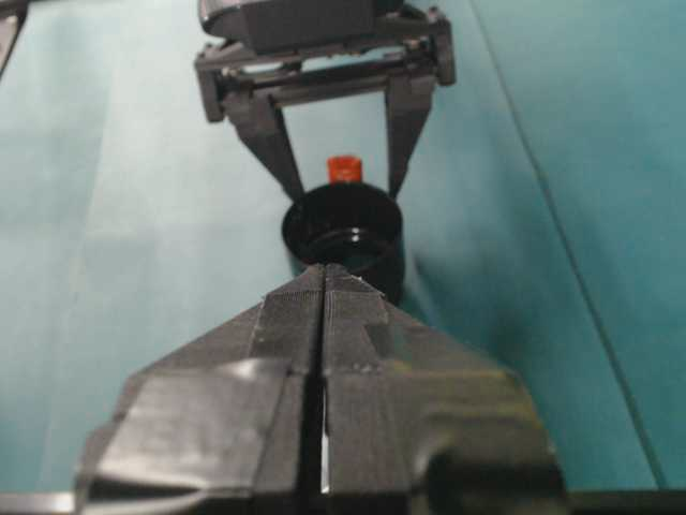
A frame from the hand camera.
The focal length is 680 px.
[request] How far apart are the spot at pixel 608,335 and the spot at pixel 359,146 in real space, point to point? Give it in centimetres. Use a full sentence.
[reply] The spot at pixel 608,335 and the spot at pixel 359,146 sit about 24 centimetres from each other.
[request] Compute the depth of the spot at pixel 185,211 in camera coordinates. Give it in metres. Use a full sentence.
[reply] In this image, the depth of the spot at pixel 185,211 is roughly 0.50 metres.
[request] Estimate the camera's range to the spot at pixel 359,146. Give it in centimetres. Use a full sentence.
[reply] From the lens, the spot at pixel 359,146 is about 52 centimetres away.
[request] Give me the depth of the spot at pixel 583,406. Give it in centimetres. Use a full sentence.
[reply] Along the camera's viewing axis, the spot at pixel 583,406 is 37 centimetres out.
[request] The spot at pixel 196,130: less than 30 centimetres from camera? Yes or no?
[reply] No
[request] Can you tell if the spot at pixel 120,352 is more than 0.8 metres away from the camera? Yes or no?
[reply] No
